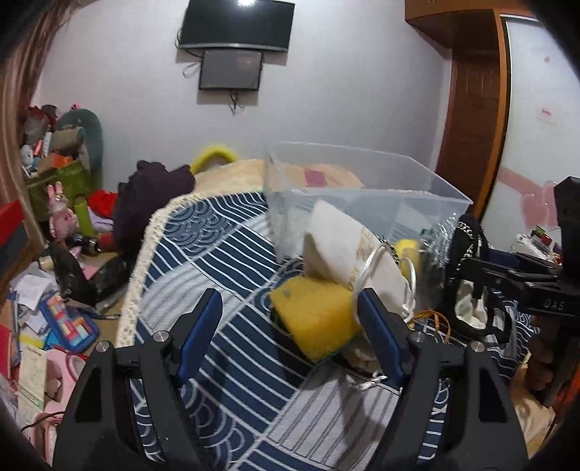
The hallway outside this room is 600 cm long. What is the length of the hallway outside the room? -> The hallway is 600 cm long.
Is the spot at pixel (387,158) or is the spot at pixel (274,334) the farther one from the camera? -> The spot at pixel (387,158).
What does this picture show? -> A robot's gripper view of a cluttered bedroom, with a clear plastic bin and various items on a bed and more clutter on the floor to the left.
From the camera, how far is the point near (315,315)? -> ~0.112 meters.
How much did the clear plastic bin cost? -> The photo can't show what the bin cost, so I can't tell.
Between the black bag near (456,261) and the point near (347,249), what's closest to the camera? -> The point near (347,249).
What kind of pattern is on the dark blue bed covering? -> White stripes and small printed motifs
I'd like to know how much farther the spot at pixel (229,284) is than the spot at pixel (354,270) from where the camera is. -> ~0.061 meters.
